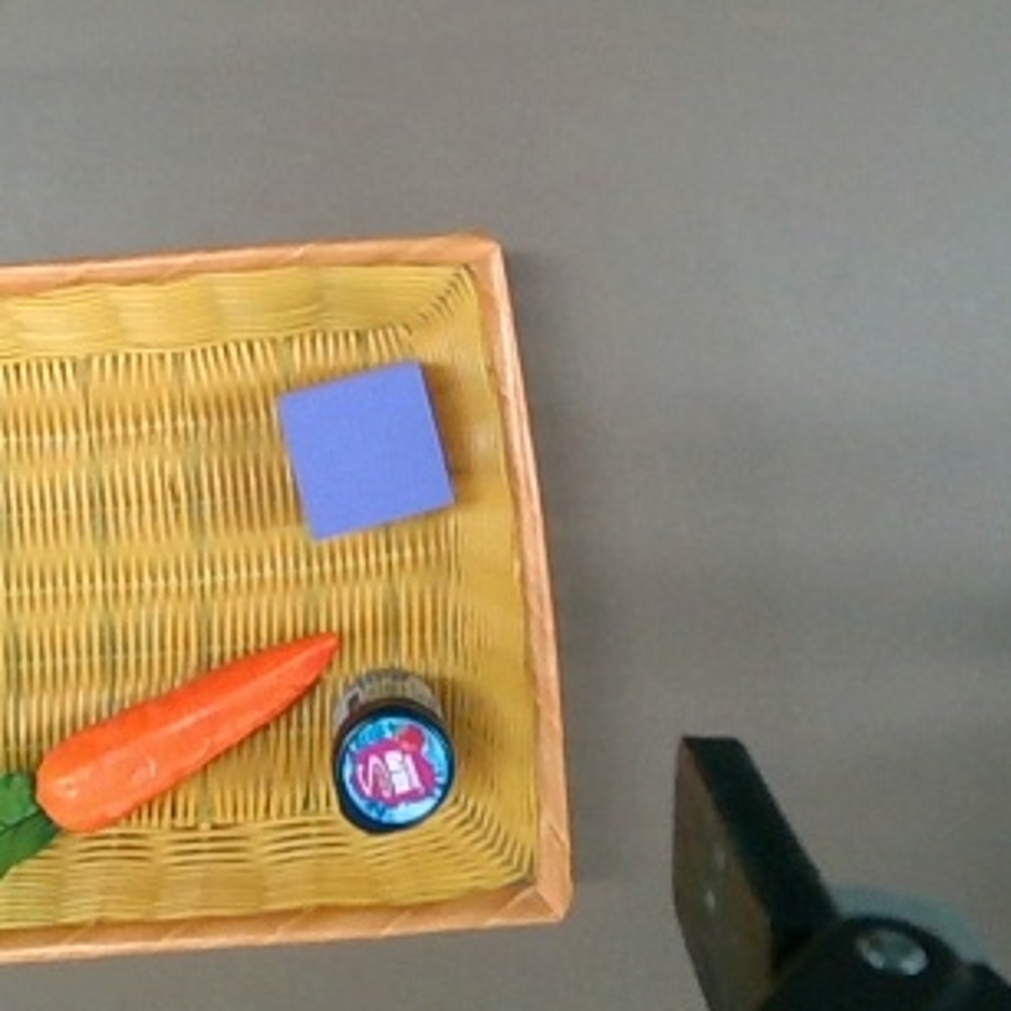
Operator: is the orange toy carrot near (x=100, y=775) more than 60 mm across
Answer in JSON.
Robot: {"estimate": false}
Operator: Does the orange toy carrot have to shift right or left so it's in the horizontal middle of the photo? Answer in JSON.
Robot: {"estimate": "right"}
